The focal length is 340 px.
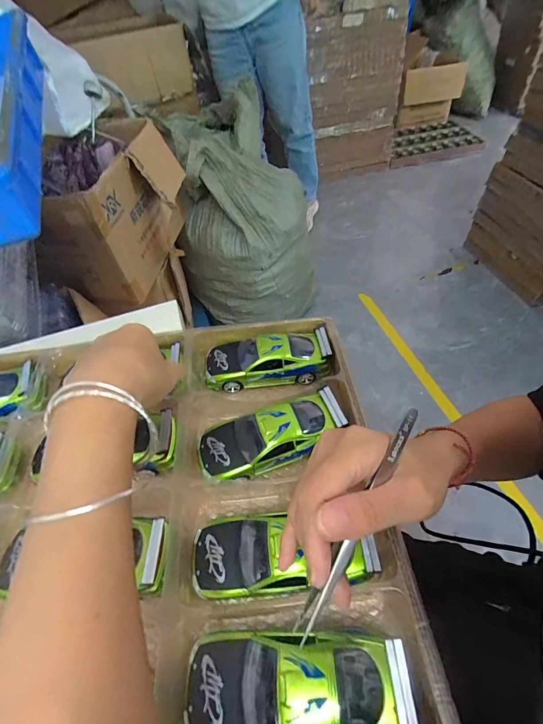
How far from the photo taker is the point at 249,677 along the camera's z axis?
0.203 m

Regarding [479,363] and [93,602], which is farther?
[479,363]

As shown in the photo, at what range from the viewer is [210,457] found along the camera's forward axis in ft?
0.961

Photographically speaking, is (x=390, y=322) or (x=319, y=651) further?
(x=390, y=322)

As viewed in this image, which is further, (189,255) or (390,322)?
(390,322)

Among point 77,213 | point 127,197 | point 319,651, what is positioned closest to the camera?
point 319,651

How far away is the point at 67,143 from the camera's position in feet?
2.536

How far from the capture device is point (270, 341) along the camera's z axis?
0.349 m

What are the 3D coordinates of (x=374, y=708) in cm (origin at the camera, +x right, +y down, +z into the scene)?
(5.9, 19.9, 19.6)

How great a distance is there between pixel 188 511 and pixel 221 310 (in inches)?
38.73

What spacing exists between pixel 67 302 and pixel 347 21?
1689mm

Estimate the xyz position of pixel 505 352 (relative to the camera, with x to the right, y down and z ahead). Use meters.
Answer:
(0.874, -0.036, 1.280)

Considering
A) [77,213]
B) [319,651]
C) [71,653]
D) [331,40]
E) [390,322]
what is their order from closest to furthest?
1. [71,653]
2. [319,651]
3. [77,213]
4. [390,322]
5. [331,40]

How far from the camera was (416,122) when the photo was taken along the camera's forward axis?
6.923 ft

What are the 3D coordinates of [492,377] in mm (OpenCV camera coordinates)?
(790, 56, 1225)

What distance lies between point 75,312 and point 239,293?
21.30 inches

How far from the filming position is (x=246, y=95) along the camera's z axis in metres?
1.171

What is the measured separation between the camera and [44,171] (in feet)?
2.336

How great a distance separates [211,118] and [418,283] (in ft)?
3.518

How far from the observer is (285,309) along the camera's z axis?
118.4cm

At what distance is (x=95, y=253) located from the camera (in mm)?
666

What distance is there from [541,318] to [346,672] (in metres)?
1.541

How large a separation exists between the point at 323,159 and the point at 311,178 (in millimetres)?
391
